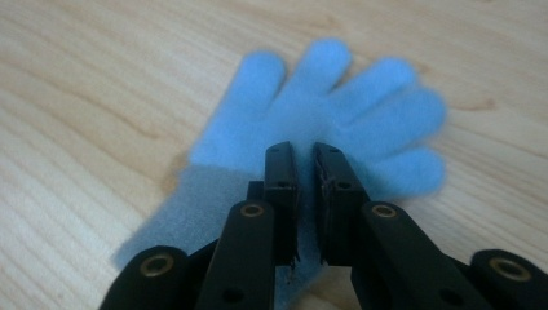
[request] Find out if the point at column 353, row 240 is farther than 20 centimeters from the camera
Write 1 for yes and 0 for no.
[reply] 0
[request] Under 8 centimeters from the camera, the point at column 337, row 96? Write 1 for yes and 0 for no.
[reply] 0
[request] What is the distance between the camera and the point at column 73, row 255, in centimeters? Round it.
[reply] approximately 11 centimeters
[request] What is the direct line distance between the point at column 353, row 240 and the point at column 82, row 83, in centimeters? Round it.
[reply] approximately 13 centimeters
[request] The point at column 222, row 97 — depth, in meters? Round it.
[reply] approximately 0.12 meters
